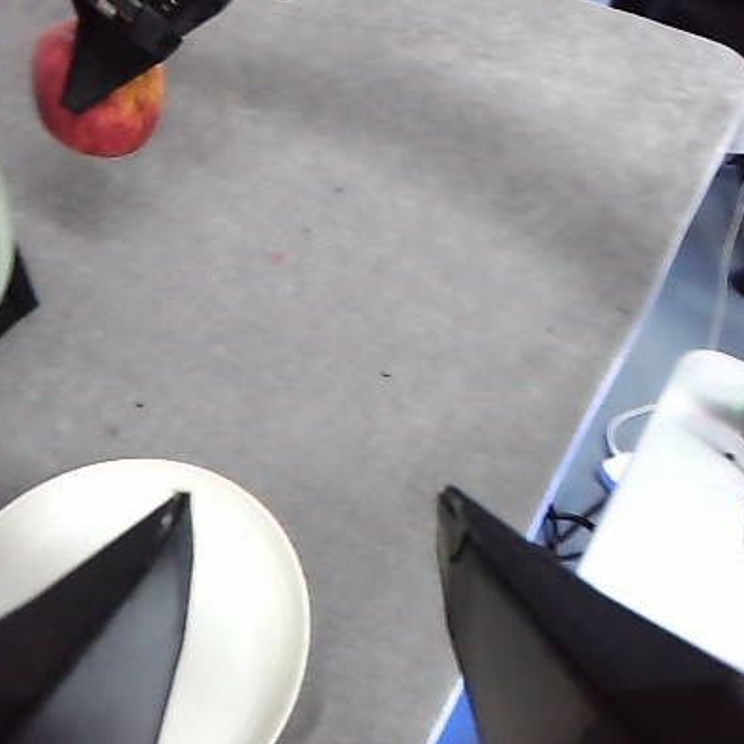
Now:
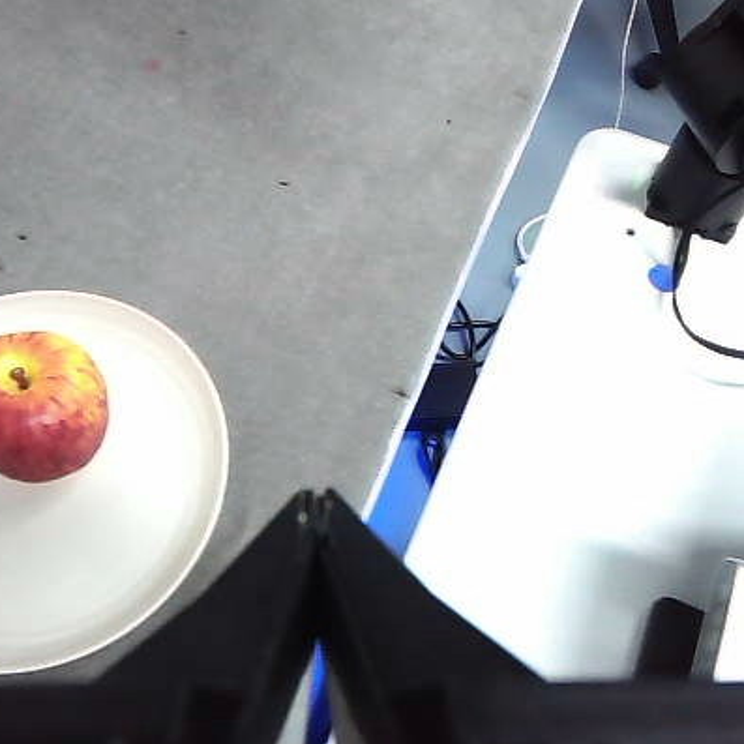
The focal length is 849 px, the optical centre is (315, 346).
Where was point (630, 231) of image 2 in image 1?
[729, 455]
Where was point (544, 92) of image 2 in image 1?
[645, 310]
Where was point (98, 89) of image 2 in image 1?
[224, 274]
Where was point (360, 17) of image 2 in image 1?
[470, 228]
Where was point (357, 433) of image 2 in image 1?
[439, 637]
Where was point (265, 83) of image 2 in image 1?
[376, 281]
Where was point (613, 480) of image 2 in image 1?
hidden
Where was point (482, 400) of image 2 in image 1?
hidden
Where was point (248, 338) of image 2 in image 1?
[338, 524]
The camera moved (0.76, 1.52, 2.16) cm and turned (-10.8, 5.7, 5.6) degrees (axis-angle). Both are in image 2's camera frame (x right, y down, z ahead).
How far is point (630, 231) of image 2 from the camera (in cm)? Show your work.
Match in image 1: (729, 455)
Lens distortion: small
Without the rotation = (729, 455) rotated by (10.8, -5.7, -5.6) degrees = (629, 258)
Disparity in y = 258 − 231 = 27 px
Pixels from centre = 258 − 346 = -88 px
Depth = (focal length × move down − pixels from centre × move ahead) / disparity = (849 × 1.52 − (-88) × 2.16) / 27 = (1290.48 − (-190.08)) / 27 = 1480.56 / 27 = 54.8 cm
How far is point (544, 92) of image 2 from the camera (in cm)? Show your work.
Match in image 1: (645, 310)
Lens distortion: small
Without the rotation = (645, 310) rotated by (10.8, -5.7, -5.6) degrees = (546, 122)
Disparity in y = 122 − 92 = 30 px
Pixels from centre = 122 − 346 = -224 px
Depth = (focal length × move down − pixels from centre × move ahead) / disparity = (849 × 1.52 − (-224) × 2.16) / 30 = (1290.48 − (-483.84)) / 30 = 1774.32 / 30 = 59.1 cm
